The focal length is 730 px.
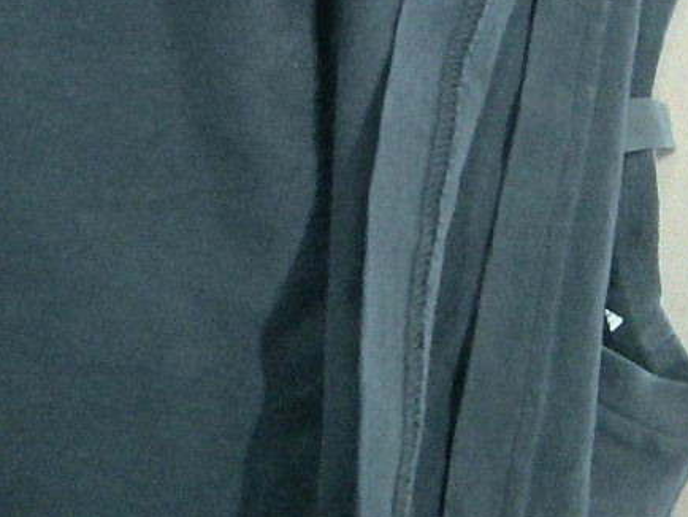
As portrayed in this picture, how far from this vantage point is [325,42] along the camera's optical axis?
0.180 metres

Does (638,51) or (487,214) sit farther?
(638,51)

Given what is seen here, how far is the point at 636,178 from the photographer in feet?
0.736

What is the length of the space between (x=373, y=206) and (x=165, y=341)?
56mm

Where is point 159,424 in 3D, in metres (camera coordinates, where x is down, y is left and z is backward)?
(0.036, 0.041, -0.163)

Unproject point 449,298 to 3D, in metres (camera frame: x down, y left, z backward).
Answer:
(0.010, -0.027, -0.190)

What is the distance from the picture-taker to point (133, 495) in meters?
0.159

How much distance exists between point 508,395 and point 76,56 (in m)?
0.132

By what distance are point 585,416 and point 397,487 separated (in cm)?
5.8

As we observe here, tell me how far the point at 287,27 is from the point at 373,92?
2.6cm

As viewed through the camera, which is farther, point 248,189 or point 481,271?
point 481,271

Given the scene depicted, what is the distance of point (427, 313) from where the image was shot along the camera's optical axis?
0.173m

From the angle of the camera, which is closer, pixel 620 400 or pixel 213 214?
pixel 213 214

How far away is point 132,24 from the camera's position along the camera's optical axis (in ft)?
0.547

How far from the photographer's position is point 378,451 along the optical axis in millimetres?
163

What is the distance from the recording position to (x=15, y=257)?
153mm

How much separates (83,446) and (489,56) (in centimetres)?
13.5

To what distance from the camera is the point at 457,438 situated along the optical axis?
188 mm

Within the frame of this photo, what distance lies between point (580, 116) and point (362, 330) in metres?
0.090

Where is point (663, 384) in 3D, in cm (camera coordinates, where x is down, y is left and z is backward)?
(3.6, -9.2, -21.5)

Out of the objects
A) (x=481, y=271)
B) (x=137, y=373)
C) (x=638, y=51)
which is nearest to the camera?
(x=137, y=373)

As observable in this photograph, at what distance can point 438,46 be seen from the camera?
0.594ft

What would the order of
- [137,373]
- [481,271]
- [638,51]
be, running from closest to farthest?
1. [137,373]
2. [481,271]
3. [638,51]
